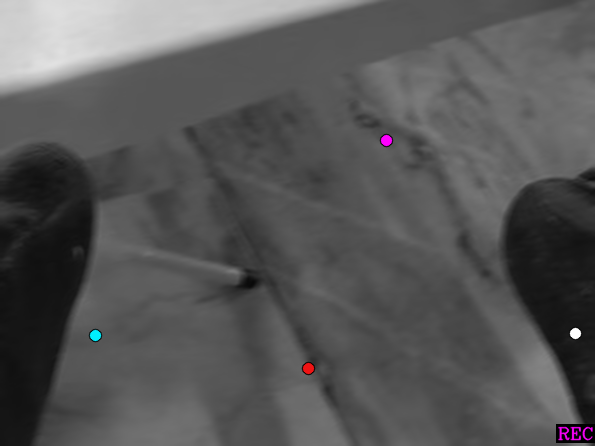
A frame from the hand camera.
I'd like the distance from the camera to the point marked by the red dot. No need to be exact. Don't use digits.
thirty-seven inches
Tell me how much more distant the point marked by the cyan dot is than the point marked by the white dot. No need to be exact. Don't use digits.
thirty-one inches
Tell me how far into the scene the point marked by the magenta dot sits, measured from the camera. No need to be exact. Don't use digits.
forty-five inches
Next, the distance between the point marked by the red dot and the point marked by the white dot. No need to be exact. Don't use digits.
thirty-four inches
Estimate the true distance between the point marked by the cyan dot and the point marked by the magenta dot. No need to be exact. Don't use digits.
twenty-three inches
